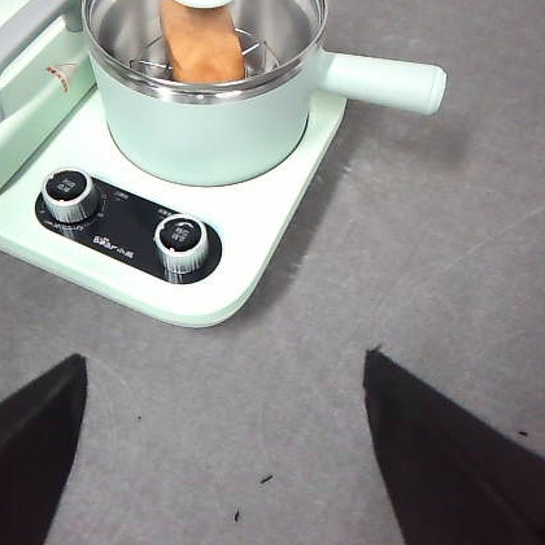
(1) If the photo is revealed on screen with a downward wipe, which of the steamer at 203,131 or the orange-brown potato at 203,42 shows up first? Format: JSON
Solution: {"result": "the orange-brown potato"}
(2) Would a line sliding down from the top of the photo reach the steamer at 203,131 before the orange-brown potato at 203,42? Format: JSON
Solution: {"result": "no"}
